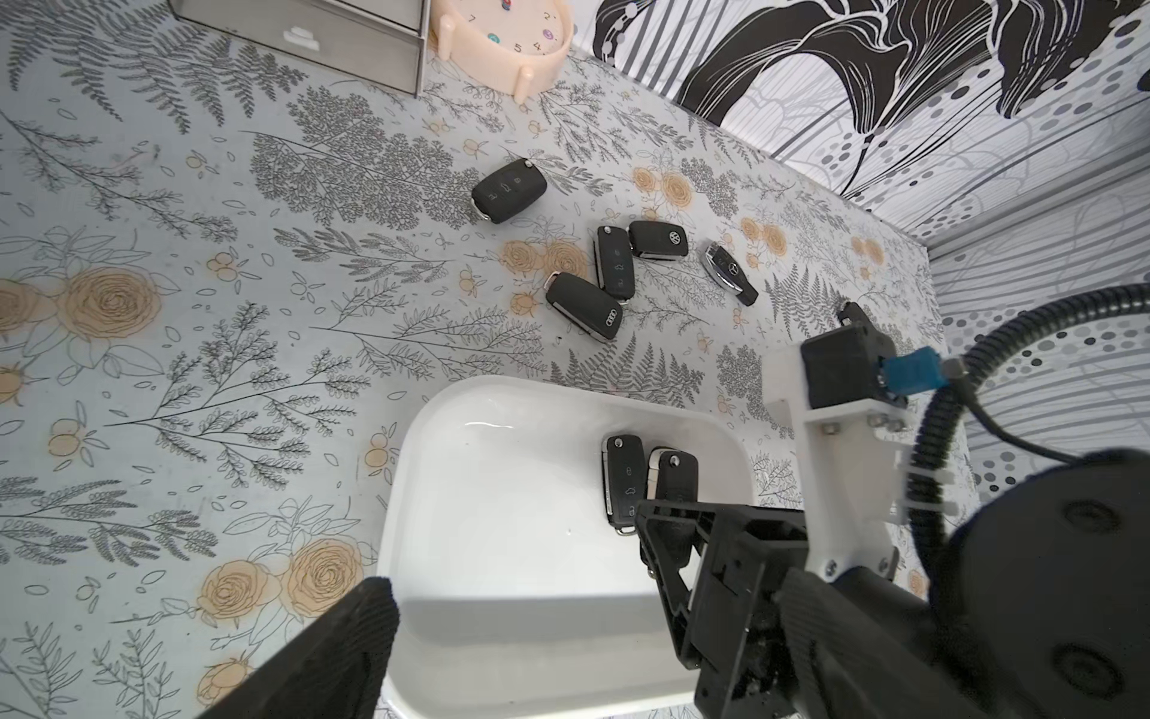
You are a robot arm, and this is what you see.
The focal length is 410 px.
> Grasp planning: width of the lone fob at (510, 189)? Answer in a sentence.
The physical width of the lone fob at (510, 189) comes out to 1.4 in.
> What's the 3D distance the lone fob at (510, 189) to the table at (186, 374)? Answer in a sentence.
As the crow flies, the lone fob at (510, 189) to the table is 9.4 in.
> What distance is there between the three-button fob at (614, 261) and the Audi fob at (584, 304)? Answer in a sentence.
Taking depth into account, the three-button fob at (614, 261) and the Audi fob at (584, 304) are 2.2 in apart.
